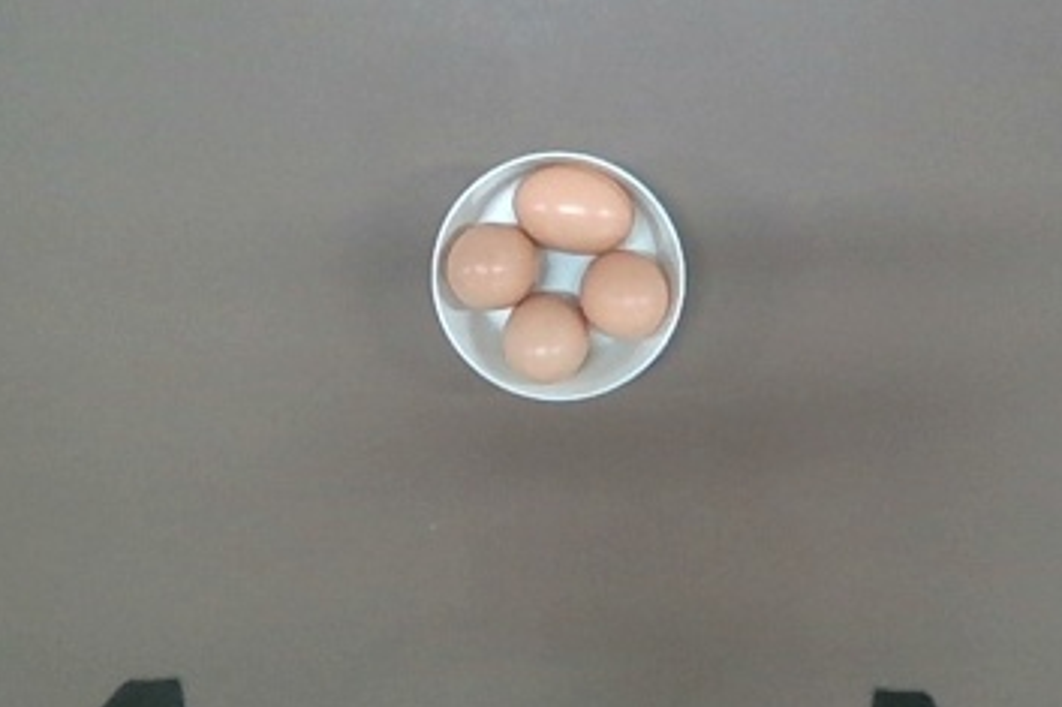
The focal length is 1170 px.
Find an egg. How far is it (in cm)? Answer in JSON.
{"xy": [570, 209], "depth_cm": 54.4}
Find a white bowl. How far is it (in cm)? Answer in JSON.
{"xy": [612, 362], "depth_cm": 56.4}
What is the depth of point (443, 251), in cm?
55.8
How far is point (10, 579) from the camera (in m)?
0.636
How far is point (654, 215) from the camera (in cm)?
55.5
